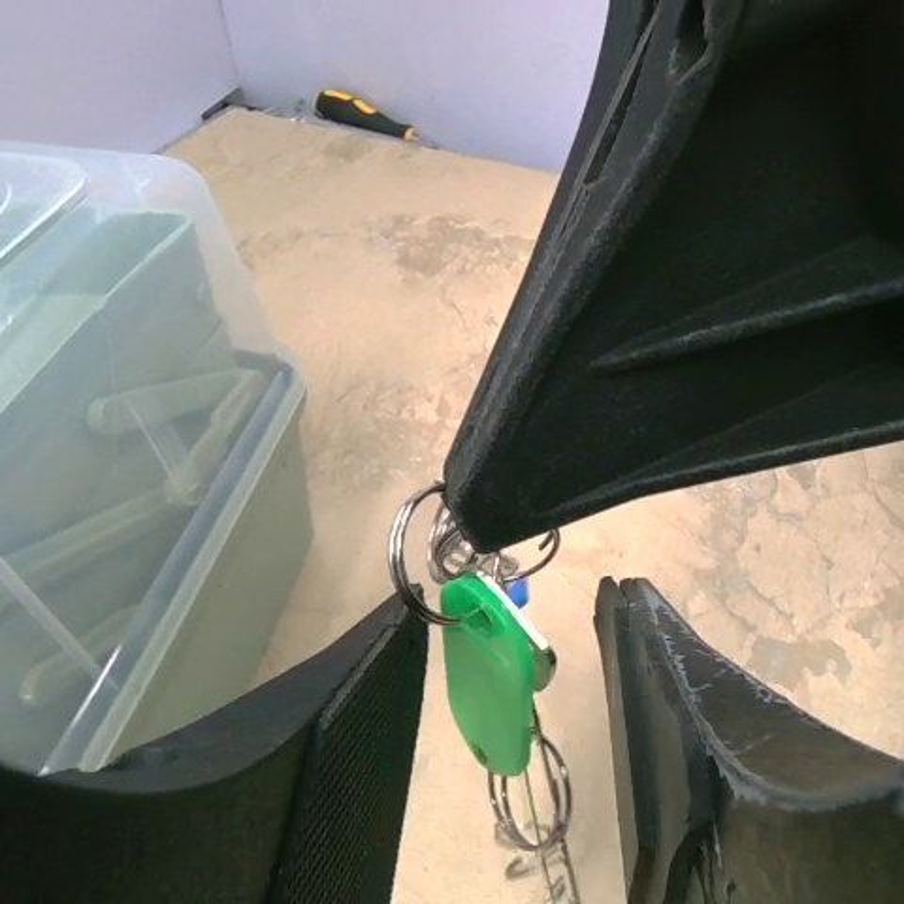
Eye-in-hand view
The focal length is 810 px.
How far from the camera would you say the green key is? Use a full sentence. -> As far as I can tell, the green key is 14 centimeters from the camera.
